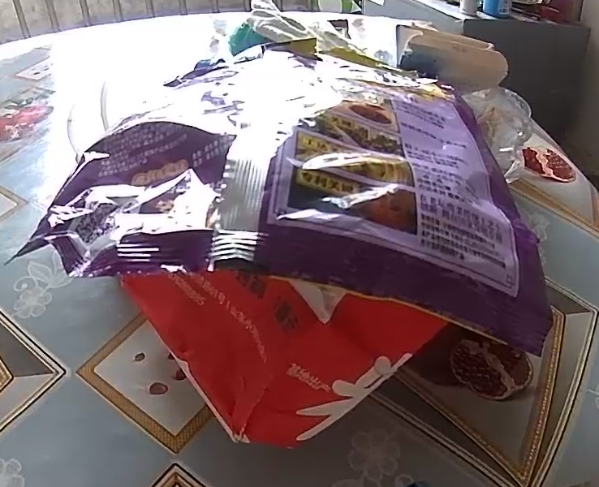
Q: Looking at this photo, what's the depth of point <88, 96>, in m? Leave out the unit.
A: 0.442
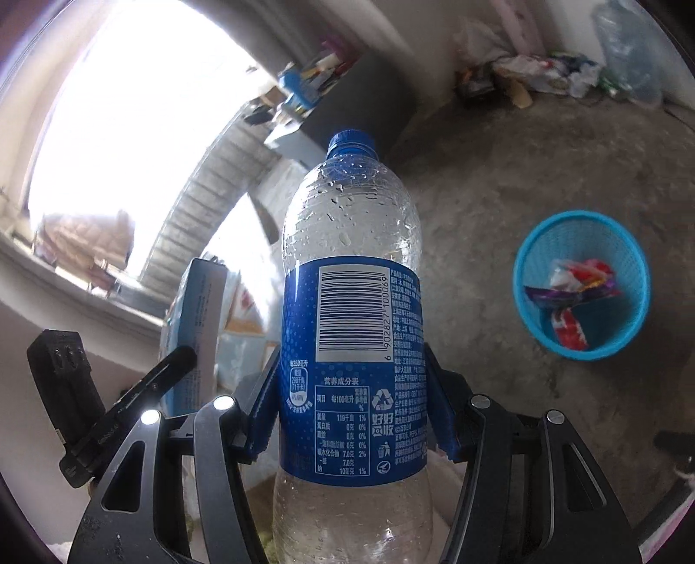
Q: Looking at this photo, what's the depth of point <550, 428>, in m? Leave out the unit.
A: 0.058
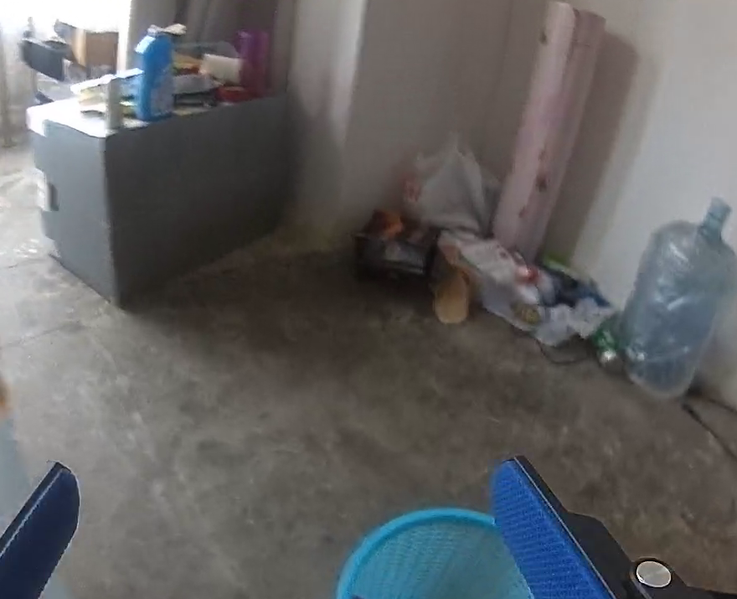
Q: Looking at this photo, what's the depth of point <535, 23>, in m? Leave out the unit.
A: 1.245
